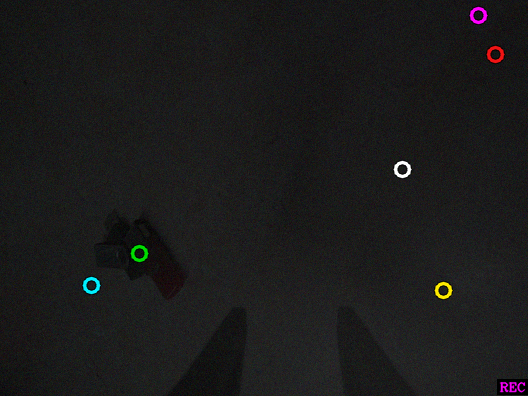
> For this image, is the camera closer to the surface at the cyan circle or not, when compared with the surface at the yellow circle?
No
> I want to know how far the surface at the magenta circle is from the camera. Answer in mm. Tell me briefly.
It's 76 mm away.
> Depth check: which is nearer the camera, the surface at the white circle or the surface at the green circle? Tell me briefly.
Should be the surface at the white circle.
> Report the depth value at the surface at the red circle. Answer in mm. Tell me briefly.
It's about 75 mm away.
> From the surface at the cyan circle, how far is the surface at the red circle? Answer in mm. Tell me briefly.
It comes to 300 mm.
